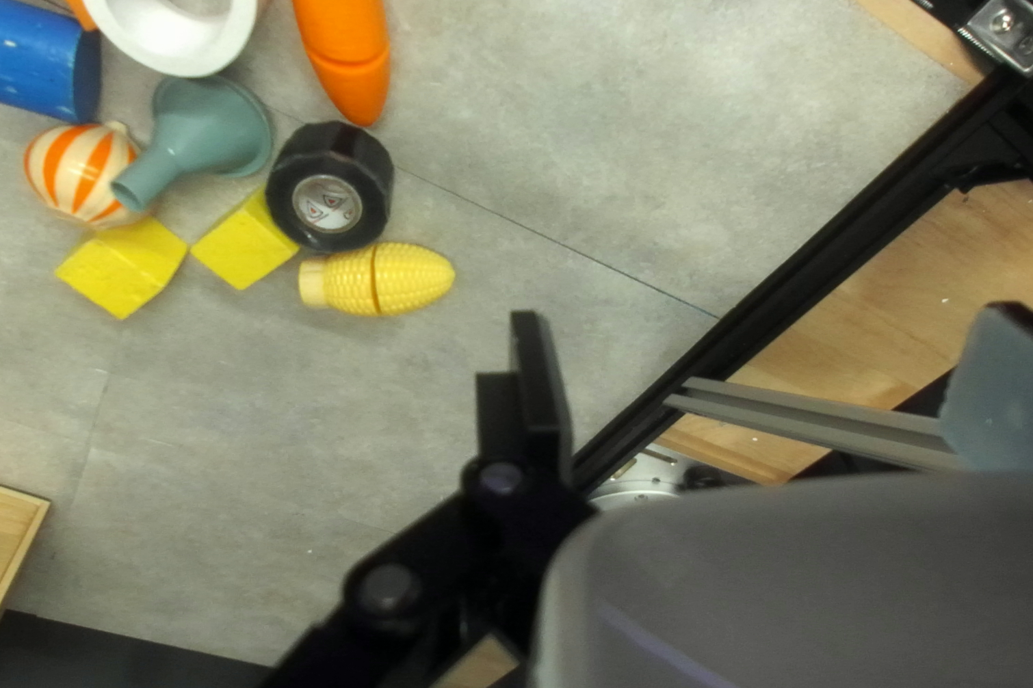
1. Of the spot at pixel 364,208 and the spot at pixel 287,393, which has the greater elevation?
The spot at pixel 364,208 is higher.
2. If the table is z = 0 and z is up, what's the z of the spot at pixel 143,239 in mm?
It's 19 millimeters up.
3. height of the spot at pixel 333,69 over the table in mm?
Its height is 31 millimeters.
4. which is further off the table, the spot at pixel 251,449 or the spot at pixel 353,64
The spot at pixel 353,64 is higher.
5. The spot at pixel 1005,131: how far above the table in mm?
Its height is 27 millimeters.
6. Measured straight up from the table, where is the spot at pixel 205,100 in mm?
It's 17 millimeters up.
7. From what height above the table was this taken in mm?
It's 311 millimeters up.
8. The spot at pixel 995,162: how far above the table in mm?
Its height is 31 millimeters.
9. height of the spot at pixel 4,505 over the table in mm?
It's 18 millimeters up.
